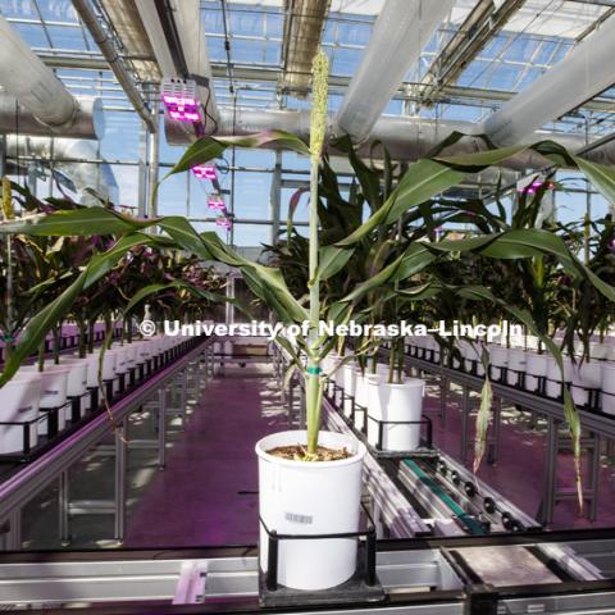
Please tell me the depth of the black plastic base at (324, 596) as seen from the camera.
139.7 centimetres
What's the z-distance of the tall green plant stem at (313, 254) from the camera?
150.6 centimetres
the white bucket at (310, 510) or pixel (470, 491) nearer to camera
The white bucket at (310, 510)
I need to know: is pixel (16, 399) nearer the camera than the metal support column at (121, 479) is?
Yes
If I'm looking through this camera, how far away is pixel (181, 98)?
488.1 centimetres
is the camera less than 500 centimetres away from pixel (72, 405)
Yes
